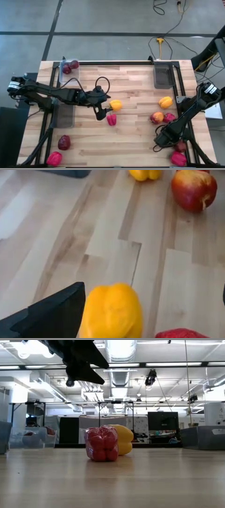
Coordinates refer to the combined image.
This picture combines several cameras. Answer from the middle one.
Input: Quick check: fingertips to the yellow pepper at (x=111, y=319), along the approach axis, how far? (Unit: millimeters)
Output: 80 millimetres.
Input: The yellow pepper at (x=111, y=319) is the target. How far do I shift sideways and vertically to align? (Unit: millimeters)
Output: Left by 37 millimetres and down by 80 millimetres.
